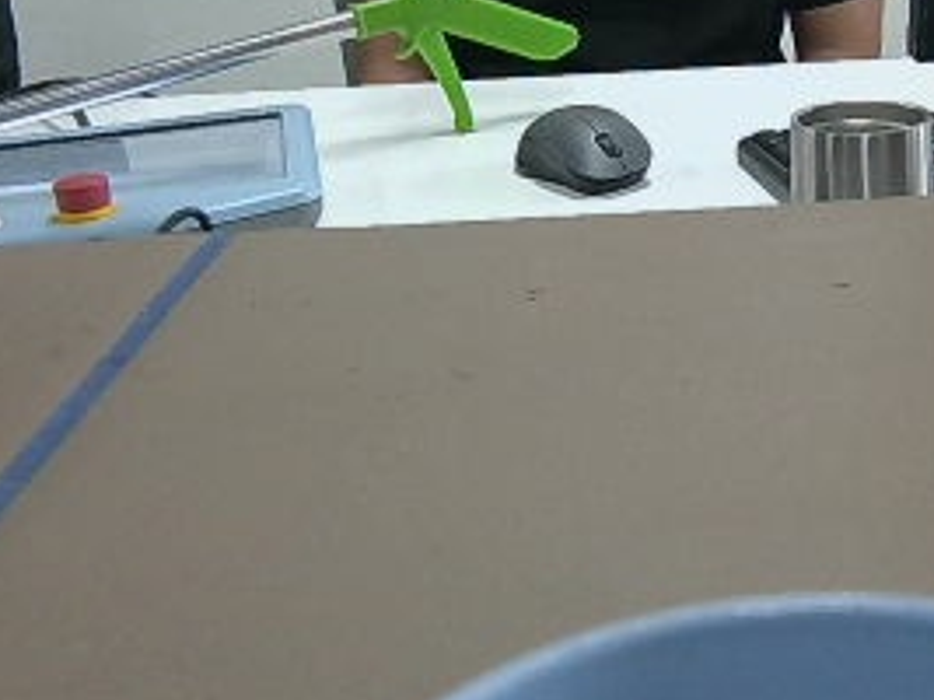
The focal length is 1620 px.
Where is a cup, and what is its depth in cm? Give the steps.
Pixel: (855, 152)
Edge pixels: (792, 152), (928, 152)
Apparent size = 928 - 792 = 136 px
Actual size: about 5.4 cm
Distance = focal length * actual size / apparent size = 1620 * 5.4 / 136 = 64.3 cm
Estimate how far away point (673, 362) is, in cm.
47.3
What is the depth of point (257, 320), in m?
0.52
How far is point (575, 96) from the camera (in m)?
1.23
